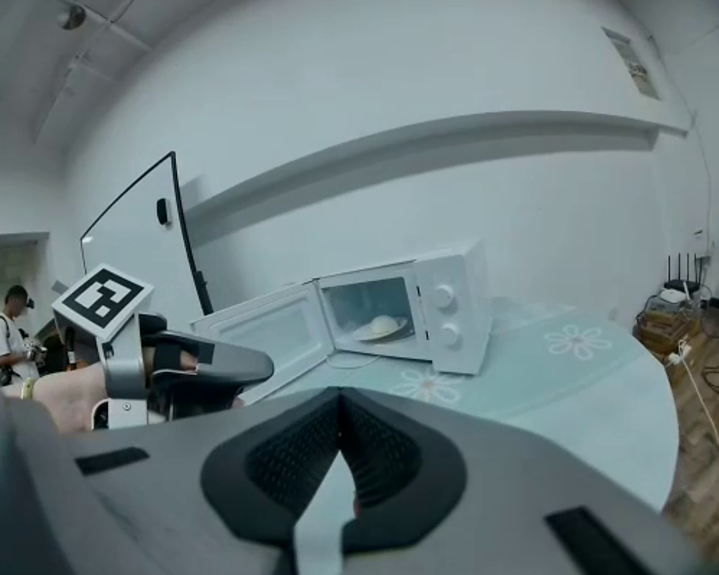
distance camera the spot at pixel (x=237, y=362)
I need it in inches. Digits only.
6.6
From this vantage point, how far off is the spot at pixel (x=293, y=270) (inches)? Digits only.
39.6
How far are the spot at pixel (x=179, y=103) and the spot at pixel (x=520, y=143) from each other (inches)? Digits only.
72.0
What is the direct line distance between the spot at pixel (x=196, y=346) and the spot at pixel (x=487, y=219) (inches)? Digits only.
42.6
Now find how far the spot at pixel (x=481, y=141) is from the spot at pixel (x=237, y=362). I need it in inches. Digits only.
47.1
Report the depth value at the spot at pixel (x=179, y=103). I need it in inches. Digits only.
29.2
